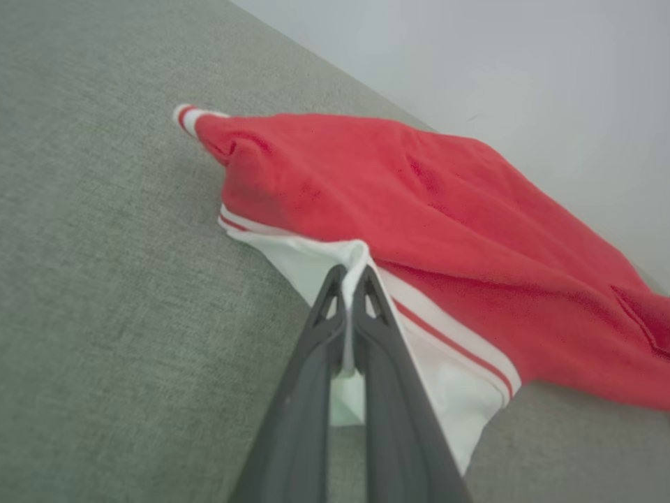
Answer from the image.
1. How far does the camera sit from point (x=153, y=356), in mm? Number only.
114
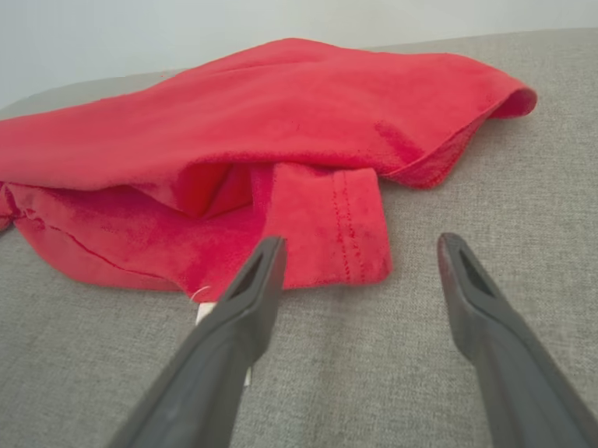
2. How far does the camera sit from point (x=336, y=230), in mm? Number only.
152
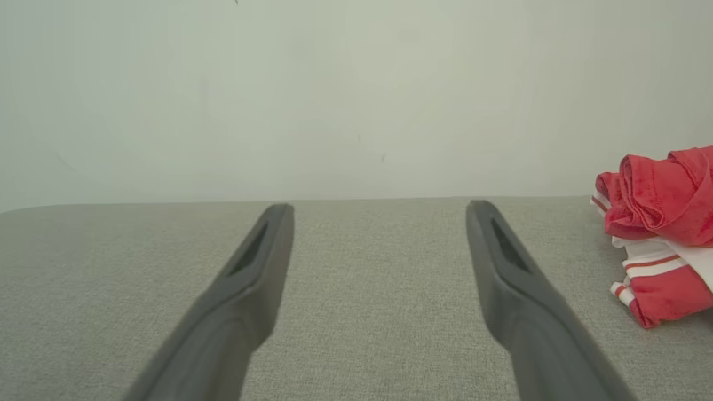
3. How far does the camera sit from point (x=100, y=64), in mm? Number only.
735
